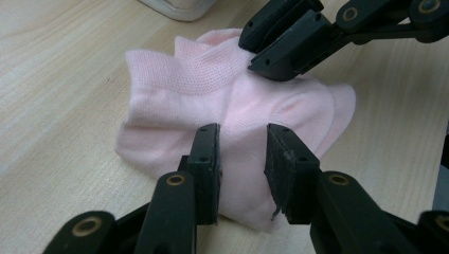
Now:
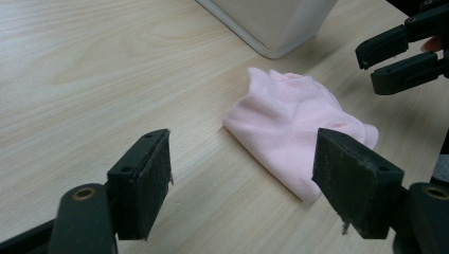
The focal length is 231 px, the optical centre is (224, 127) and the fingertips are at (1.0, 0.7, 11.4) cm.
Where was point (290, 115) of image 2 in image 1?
[218, 114]
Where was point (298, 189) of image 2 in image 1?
[247, 218]
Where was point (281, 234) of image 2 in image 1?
out of view
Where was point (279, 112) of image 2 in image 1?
[193, 122]
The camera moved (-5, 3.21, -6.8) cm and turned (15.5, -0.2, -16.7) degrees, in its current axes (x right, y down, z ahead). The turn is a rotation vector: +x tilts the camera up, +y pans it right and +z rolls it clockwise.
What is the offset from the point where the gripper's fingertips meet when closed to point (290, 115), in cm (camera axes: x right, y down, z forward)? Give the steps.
Match in image 1: (218, 114)
Lens distortion: small
Without the rotation = (218, 114) rotated by (-15.5, 0.2, 16.7) degrees = (214, 175)
Shift in x = 214 - 290 = -76 px
Pixels from centre = 214 - 224 = -10 px
Depth = (focal length * move right - pixels from centre * move ahead) / shift = (231 * (-5) - (-10) * (-6.8)) / (-76) = (-1155 - 68) / (-76) = -1223 / (-76) = 16.1 cm
Right of the camera = (x - centre x) * depth / focal length = (290 - 224) * 16.1 / 231 = 4.6 cm
Down from the camera = (y - centre y) * depth / focal length = (115 - 127) * 16.1 / 231 = -0.8 cm
Offset = (right, down, depth) - fingertips = (4.6, -0.8, 16.1) - (1.0, 0.7, 11.4) = (3.6, -1.5, 4.7) cm
Is that point where the fingertips would close? no
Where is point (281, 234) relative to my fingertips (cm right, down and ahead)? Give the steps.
Match in image 1: out of view, so can't triangulate
Depth by eye ≈ 14.4 cm
Right of the camera = (x - centre x) * depth / focal length = (281 - 224) * 14.4 / 231 = 3.6 cm
Down from the camera = (y - centre y) * depth / focal length = (234 - 127) * 14.4 / 231 = 6.7 cm
Offset = (right, down, depth) - fingertips = (3.6, 6.7, 14.4) - (1.0, 0.7, 11.4) = (2.6, 6.0, 3.0) cm
Is that point where the fingertips would close? no
